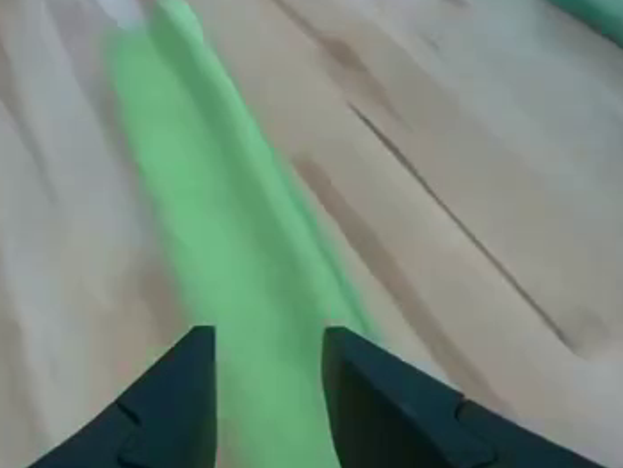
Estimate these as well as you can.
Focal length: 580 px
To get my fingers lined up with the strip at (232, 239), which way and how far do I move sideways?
0.009 metres to the left

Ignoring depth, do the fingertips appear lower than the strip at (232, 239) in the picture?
yes

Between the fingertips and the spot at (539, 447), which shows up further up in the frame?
the fingertips

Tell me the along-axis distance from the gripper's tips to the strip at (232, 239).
0.190 metres

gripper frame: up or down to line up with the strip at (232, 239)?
down

